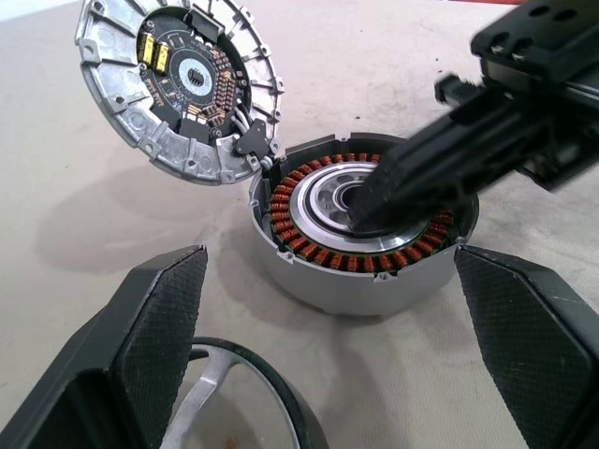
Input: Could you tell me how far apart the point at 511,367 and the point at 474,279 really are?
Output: That's roughly 2.2 cm.
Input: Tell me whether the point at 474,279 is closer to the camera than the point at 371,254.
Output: yep
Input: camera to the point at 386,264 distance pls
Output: That's 13.5 cm.
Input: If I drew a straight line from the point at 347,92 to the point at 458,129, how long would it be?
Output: Close to 18.1 cm.
